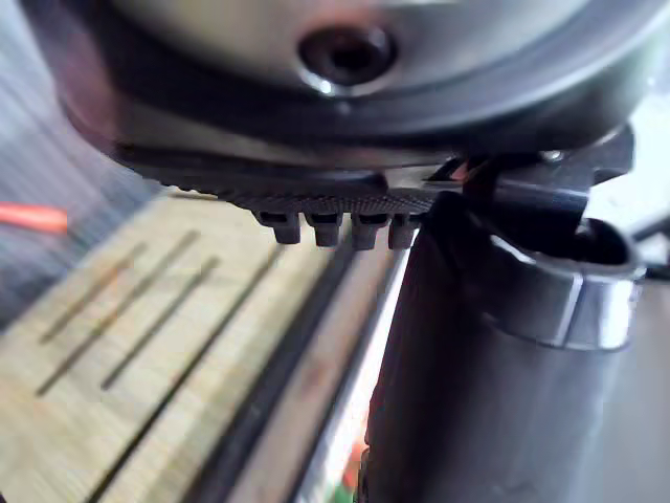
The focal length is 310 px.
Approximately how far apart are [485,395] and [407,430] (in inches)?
0.75

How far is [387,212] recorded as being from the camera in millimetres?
85

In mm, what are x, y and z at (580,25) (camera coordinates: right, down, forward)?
(28, -30, 38)

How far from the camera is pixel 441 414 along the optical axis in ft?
0.177

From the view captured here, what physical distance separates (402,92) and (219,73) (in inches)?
0.98

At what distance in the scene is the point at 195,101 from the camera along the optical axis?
1.71 inches

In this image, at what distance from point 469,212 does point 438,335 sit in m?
0.022

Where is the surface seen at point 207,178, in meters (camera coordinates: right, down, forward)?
(-0.028, -0.018, 0.061)

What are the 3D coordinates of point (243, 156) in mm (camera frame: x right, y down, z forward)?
(-18, -19, 52)

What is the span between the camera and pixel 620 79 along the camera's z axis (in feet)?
0.139

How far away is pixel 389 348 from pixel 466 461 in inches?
0.96

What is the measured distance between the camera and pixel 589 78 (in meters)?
0.042

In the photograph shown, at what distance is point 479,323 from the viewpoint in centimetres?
4.6

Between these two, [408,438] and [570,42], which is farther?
[408,438]

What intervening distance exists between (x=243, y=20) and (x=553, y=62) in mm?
39

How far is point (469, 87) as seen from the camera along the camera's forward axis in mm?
42

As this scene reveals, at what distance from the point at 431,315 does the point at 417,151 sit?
27 millimetres

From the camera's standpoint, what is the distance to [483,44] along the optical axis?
39 millimetres

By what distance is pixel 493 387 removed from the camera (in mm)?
48

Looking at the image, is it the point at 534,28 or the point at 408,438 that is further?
the point at 408,438
